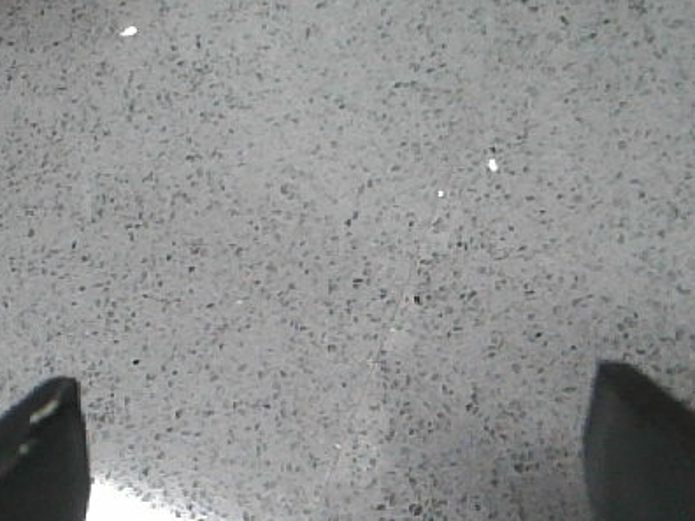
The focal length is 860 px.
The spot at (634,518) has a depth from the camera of 104 millimeters.
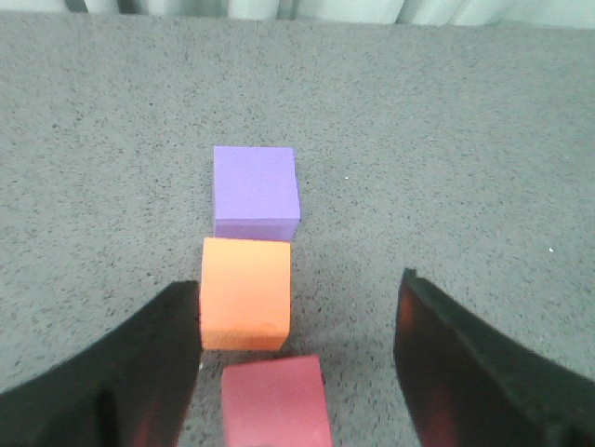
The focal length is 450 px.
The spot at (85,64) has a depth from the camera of 422 millimeters.
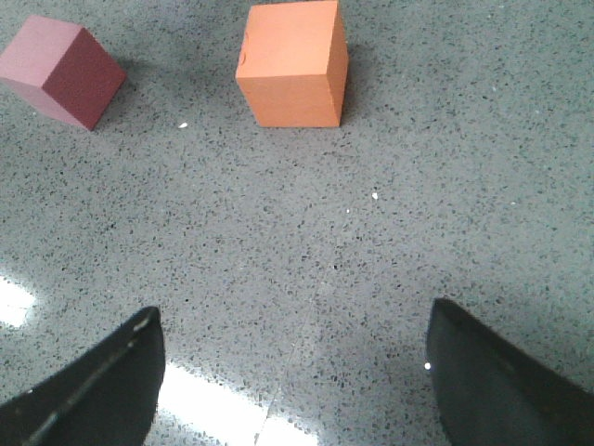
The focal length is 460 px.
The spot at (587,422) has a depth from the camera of 65 millimeters.
